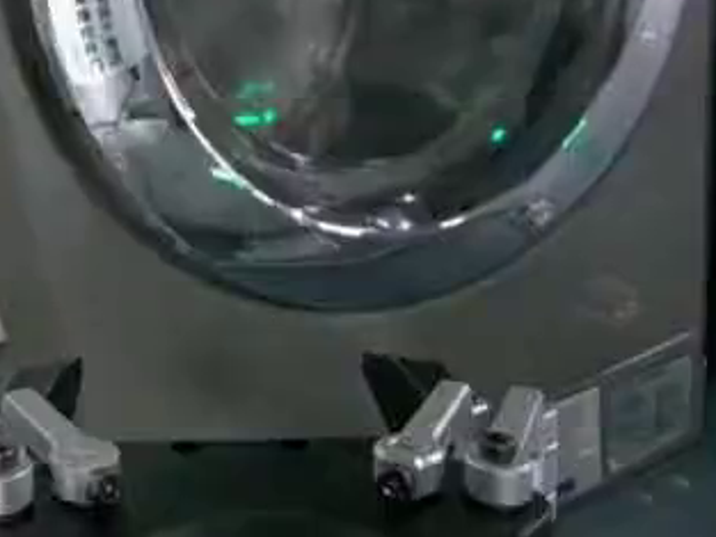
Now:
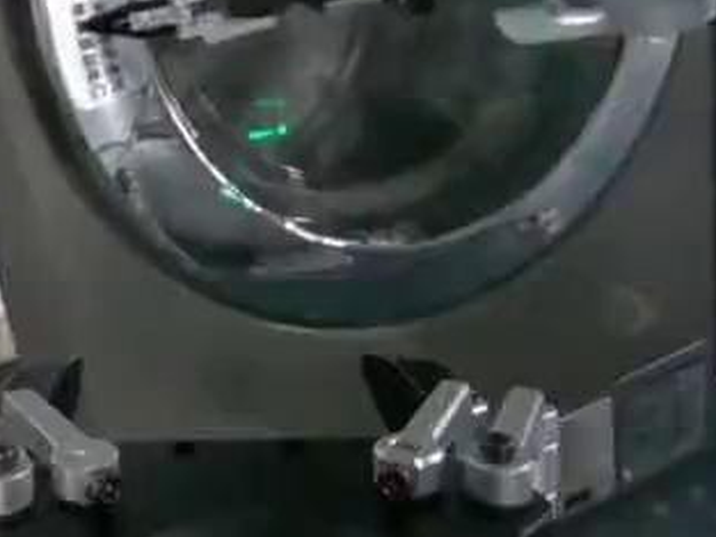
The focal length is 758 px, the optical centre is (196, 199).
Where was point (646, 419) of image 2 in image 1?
[631, 410]
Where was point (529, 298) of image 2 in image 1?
[520, 286]
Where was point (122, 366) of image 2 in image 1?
[110, 348]
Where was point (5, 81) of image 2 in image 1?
out of view
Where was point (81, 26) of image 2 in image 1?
out of view
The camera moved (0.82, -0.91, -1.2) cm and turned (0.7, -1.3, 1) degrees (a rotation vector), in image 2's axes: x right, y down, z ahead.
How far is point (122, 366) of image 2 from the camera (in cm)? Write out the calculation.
In image 1: (110, 348)
Lens distortion: small
Without the rotation = (110, 348) rotated by (-0.7, 1.3, -1) degrees = (130, 359)
Disparity in x = 130 − 122 = 8 px, too small to triangulate
Depth by eye ≈ 60.8 cm
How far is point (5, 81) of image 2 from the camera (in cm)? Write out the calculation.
In image 1: out of view, so can't triangulate
Depth by eye ≈ 53.8 cm
